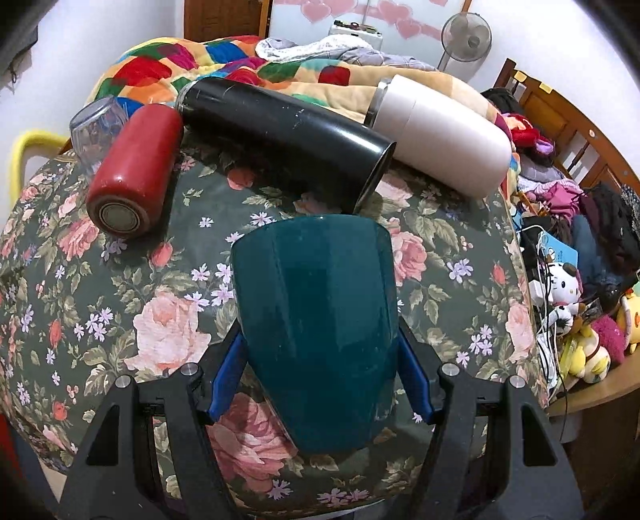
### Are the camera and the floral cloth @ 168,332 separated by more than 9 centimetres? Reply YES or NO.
YES.

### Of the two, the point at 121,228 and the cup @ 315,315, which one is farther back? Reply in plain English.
The point at 121,228 is the farther one.

